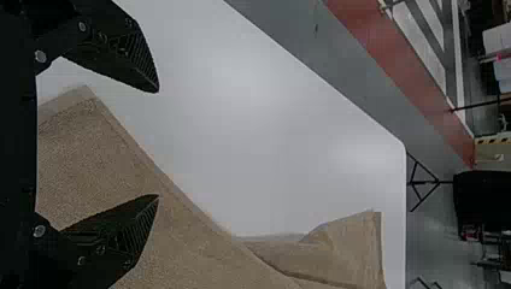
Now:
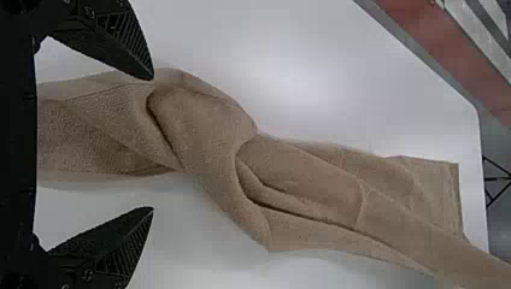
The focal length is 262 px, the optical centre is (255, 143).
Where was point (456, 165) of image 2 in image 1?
[378, 214]
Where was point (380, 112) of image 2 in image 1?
[300, 173]
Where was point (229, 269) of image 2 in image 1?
out of view
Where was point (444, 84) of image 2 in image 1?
[374, 125]
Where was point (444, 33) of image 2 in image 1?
[390, 42]
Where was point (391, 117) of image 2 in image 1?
[313, 175]
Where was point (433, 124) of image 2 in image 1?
[359, 172]
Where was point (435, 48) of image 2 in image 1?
[382, 57]
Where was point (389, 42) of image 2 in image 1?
[318, 88]
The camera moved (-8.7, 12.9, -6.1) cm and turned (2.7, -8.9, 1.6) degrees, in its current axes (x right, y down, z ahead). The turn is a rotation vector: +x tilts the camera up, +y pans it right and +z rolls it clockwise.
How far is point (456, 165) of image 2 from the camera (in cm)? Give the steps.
Same point in image 1: (378, 214)
Lens distortion: small
Without the rotation = (378, 214) rotated by (-2.7, 8.9, -1.6) degrees = (437, 230)
Parallax in y = 230 - 165 = 65 px
Pixels from centre = 230 - 143 = 87 px
Depth = (focal length × move down - pixels from centre × move ahead) / parallax = (262 × 12.9 - 87 × (-6.1)) / 65 = (3379.8 - (-530.7)) / 65 = 3910.5 / 65 = 60.2 cm
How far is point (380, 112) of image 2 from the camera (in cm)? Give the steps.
Same point in image 1: (300, 173)
Lens distortion: small
Without the rotation = (300, 173) rotated by (-2.7, 8.9, -1.6) degrees = (345, 185)
Parallax in y = 185 - 112 = 73 px
Pixels from centre = 185 - 143 = 42 px
Depth = (focal length × move down - pixels from centre × move ahead) / parallax = (262 × 12.9 - 42 × (-6.1)) / 73 = (3379.8 - (-256.2)) / 73 = 3636 / 73 = 49.8 cm
